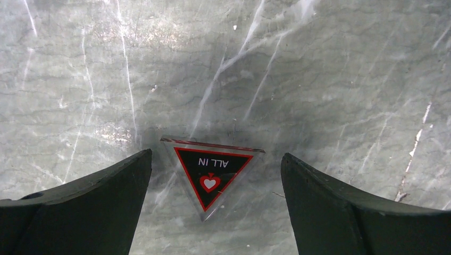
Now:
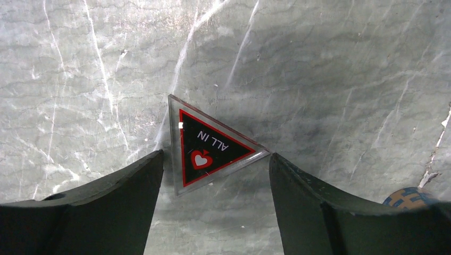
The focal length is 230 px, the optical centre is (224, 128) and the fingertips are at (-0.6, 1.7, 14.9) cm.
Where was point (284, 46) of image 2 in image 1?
[293, 89]
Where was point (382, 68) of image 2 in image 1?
[367, 109]
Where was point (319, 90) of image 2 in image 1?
[319, 125]
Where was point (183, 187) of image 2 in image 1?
[204, 212]
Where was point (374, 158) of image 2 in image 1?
[360, 182]
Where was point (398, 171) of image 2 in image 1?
[378, 192]
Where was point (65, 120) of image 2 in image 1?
[87, 148]
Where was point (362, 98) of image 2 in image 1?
[353, 132]
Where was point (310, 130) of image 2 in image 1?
[311, 158]
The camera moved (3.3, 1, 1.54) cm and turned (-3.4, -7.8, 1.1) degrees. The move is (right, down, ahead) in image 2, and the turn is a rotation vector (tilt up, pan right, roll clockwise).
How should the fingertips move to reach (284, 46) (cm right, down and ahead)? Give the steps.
In image 1: (293, 89)
Lens distortion: small
Corrected for the turn = (293, 89) rotated by (3.4, 7.8, -1.1) degrees = (329, 71)
Shift in x = 329 - 284 = 45 px
Pixels from centre = 329 - 224 = 105 px
Depth = (focal length * move right - pixels from centre * move ahead) / shift = (230 * 3.3 - 105 * 1.54) / 45 = (759 - 161.7) / 45 = 597.3 / 45 = 13.3 cm
Right of the camera = (x - centre x) * depth / focal length = (284 - 224) * 13.3 / 230 = 3.5 cm
Down from the camera = (y - centre y) * depth / focal length = (46 - 128) * 13.3 / 230 = -4.7 cm
Offset = (right, down, depth) - fingertips = (3.5, -4.7, 13.3) - (-0.6, 1.7, 14.9) = (4.1, -6.4, -1.6) cm
Would closing now pinch that exact spot? no
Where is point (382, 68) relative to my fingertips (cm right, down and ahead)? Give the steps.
In image 1: (367, 109)
Lens distortion: small
Corrected for the turn = (367, 109) rotated by (3.4, 7.8, -1.1) degrees = (416, 89)
Shift in x = 416 - 382 = 34 px
Pixels from centre = 416 - 224 = 192 px
Depth = (focal length * move right - pixels from centre * move ahead) / shift = (230 * 3.3 - 192 * 1.54) / 34 = (759 - 295.68) / 34 = 463.32 / 34 = 13.6 cm
Right of the camera = (x - centre x) * depth / focal length = (382 - 224) * 13.6 / 230 = 9.3 cm
Down from the camera = (y - centre y) * depth / focal length = (68 - 128) * 13.6 / 230 = -3.5 cm
Offset = (right, down, depth) - fingertips = (9.3, -3.5, 13.6) - (-0.6, 1.7, 14.9) = (9.9, -5.2, -1.3) cm
Would closing now pinch that exact spot? no
